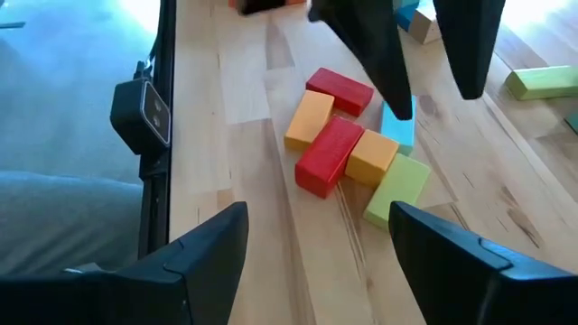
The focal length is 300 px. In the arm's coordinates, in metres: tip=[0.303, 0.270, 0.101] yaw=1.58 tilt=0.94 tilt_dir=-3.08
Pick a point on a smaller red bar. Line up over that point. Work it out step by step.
Smaller red bar: at (320, 167)
Where the gripper would land: (322, 278)
Error right in the image ~ 0.002 m
Error up in the image ~ 0.073 m
Image right, in the arm's axes = (cos(yaw), sin(yaw)) = (cos(1.58), sin(1.58)) = (-0.009, 1.000)
Image up, in the arm's axes = (-sin(yaw), cos(yaw)) = (-1.000, -0.009)
Move = error right * image right + error up * image up = 0.002 * (-0.009, 1.000) + 0.073 * (-1.000, -0.009) = (-0.073, 0.001) m
New position = tip + move = (0.303, 0.270) + (-0.073, 0.001) = (0.230, 0.271) m
Distance to move = sqrt((-0.073)**2 + 0.001**2) = 0.073 m
Lined up before the move (within 0.02 m)? 0.073 >= 0.02, so no
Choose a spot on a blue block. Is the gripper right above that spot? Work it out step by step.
Blue block: at (398, 130)
Where the gripper would land: (322, 278)
Error right in the image ~ 0.070 m
Error up in the image ~ 0.118 m
Image right, in the arm's axes = (cos(yaw), sin(yaw)) = (cos(1.58), sin(1.58)) = (-0.009, 1.000)
Image up, in the arm's axes = (-sin(yaw), cos(yaw)) = (-1.000, -0.009)
Move = error right * image right + error up * image up = 0.070 * (-0.009, 1.000) + 0.118 * (-1.000, -0.009) = (-0.119, 0.069) m
New position = tip + move = (0.303, 0.270) + (-0.119, 0.069) = (0.184, 0.339) m
Distance to move = sqrt((-0.119)**2 + 0.069**2) = 0.138 m
Lined up (within 0.02 m)? 0.138 >= 0.02, so no
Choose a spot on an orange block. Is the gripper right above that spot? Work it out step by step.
Orange block: at (313, 109)
Where the gripper would land: (322, 278)
Error right in the image ~ -0.002 m
Error up in the image ~ 0.143 m
Image right, in the arm's axes = (cos(yaw), sin(yaw)) = (cos(1.58), sin(1.58)) = (-0.009, 1.000)
Image up, in the arm's axes = (-sin(yaw), cos(yaw)) = (-1.000, -0.009)
Move = error right * image right + error up * image up = -0.002 * (-0.009, 1.000) + 0.143 * (-1.000, -0.009) = (-0.143, -0.003) m
New position = tip + move = (0.303, 0.270) + (-0.143, -0.003) = (0.160, 0.267) m
Distance to move = sqrt((-0.143)**2 + (-0.003)**2) = 0.143 m
Lined up (within 0.02 m)? 0.143 >= 0.02, so no
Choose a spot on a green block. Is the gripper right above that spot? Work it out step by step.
Green block: at (400, 188)
Where the gripper would land: (322, 278)
Error right in the image ~ 0.063 m
Error up in the image ~ 0.063 m
Image right, in the arm's axes = (cos(yaw), sin(yaw)) = (cos(1.58), sin(1.58)) = (-0.009, 1.000)
Image up, in the arm's axes = (-sin(yaw), cos(yaw)) = (-1.000, -0.009)
Move = error right * image right + error up * image up = 0.063 * (-0.009, 1.000) + 0.063 * (-1.000, -0.009) = (-0.064, 0.062) m
New position = tip + move = (0.303, 0.270) + (-0.064, 0.062) = (0.239, 0.332) m
Distance to move = sqrt((-0.064)**2 + 0.062**2) = 0.089 m
Lined up (within 0.02 m)? 0.089 >= 0.02, so no
